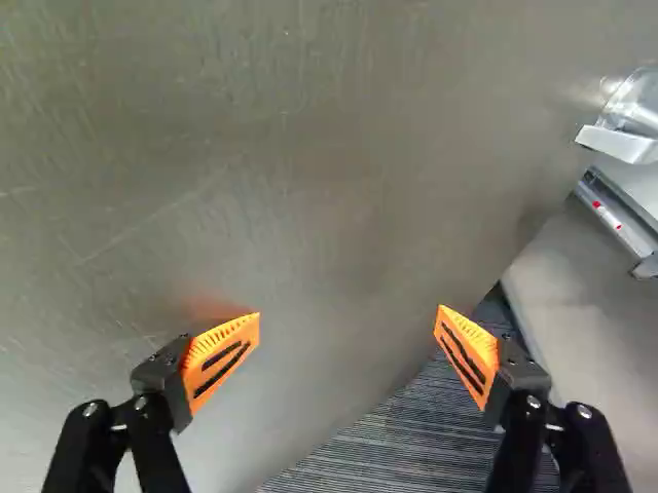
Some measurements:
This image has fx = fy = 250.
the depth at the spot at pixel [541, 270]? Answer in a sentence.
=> As far as I can tell, the spot at pixel [541, 270] is 1.119 m from the camera.
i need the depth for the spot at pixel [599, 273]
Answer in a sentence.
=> The spot at pixel [599, 273] sits 0.849 m from the camera.
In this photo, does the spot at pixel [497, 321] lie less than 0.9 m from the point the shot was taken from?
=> No.
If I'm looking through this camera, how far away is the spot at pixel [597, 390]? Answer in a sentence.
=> The depth at the spot at pixel [597, 390] is 0.778 m.
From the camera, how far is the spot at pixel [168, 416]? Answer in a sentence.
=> The spot at pixel [168, 416] has a depth from the camera of 0.103 m.
